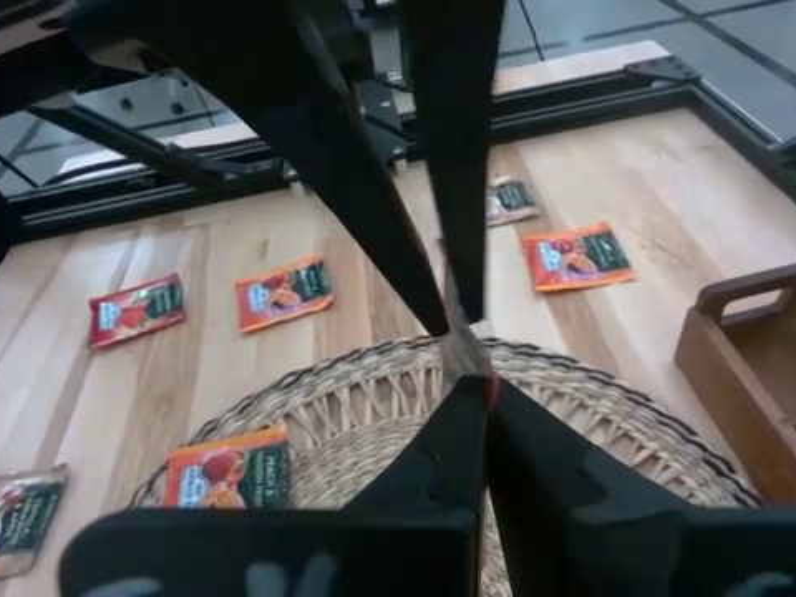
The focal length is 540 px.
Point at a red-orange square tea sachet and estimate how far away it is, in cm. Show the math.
Location: (287, 292)
Edge pixels: (239, 309), (327, 279)
Span in pixels = √((327 - 239)² + (309 - 279)²) = 93 px
Real span ≈ 7.3 cm
Distance from the camera = focal length · real span / span in pixels = 540 · 7.3 / 93 = 42.4 cm
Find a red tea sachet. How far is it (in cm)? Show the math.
Location: (579, 259)
Edge pixels: (530, 266), (623, 250)
Span in pixels = √((623 - 530)² + (266 - 250)²) = 94 px
Real span ≈ 7.5 cm
Distance from the camera = focal length · real span / span in pixels = 540 · 7.5 / 94 = 43.1 cm
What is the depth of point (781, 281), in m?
0.30
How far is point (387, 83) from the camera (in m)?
0.60
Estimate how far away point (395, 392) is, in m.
0.35
